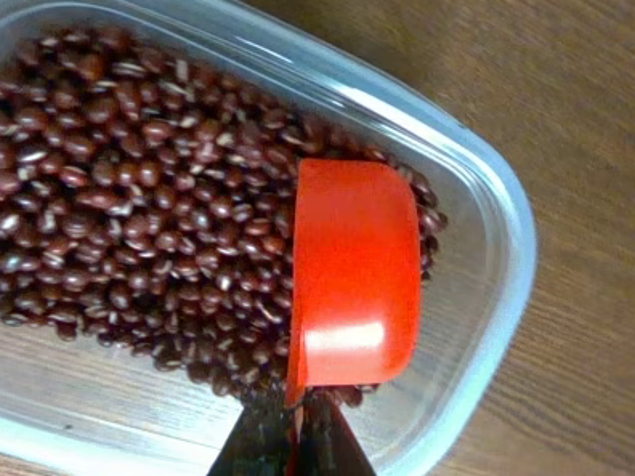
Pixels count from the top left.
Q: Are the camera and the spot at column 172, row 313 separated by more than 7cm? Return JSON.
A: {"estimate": true}
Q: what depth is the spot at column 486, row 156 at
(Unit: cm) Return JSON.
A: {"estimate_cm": 20.6}
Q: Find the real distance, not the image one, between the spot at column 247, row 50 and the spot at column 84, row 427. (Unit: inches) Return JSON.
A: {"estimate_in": 6.2}
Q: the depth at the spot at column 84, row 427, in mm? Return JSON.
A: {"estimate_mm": 203}
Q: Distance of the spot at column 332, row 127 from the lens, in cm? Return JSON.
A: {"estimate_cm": 15.0}
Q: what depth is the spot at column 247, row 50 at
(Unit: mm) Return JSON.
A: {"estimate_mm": 177}
